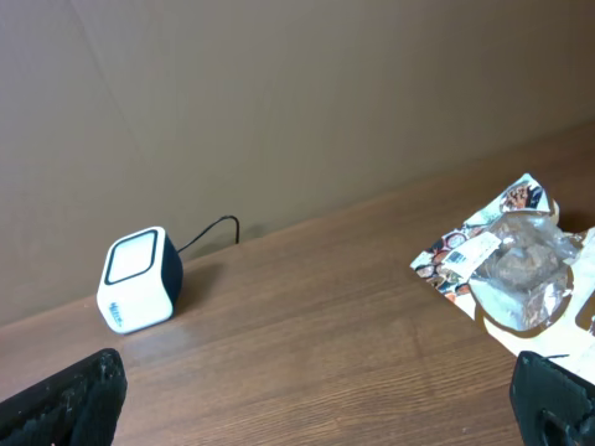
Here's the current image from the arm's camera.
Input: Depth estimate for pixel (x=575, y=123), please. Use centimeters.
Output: 60.2 cm.
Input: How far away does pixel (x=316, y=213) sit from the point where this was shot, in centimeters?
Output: 66.4 cm.
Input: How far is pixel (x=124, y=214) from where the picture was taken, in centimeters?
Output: 65.8 cm.
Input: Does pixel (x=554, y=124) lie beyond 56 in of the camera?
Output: No.
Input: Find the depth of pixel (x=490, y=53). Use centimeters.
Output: 56.2 cm.
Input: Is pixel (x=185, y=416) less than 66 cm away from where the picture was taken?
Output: Yes.
